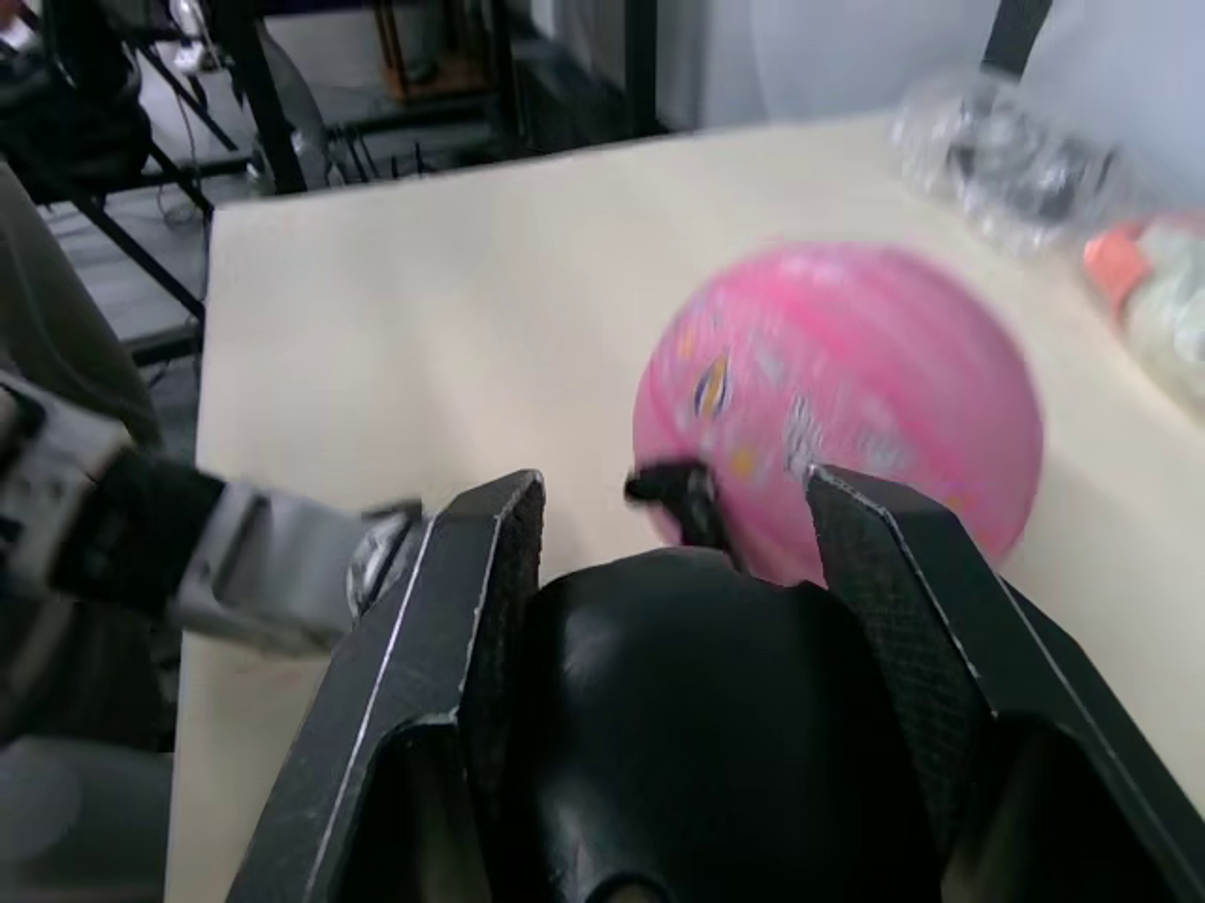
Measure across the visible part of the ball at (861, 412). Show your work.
True size ~ 16.0 cm
Edges: (635, 412), (1040, 412)
Size in pixels = 1040 - 635 = 405 px
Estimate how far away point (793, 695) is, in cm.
7.1
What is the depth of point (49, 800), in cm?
36.3
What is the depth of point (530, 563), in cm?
8.9
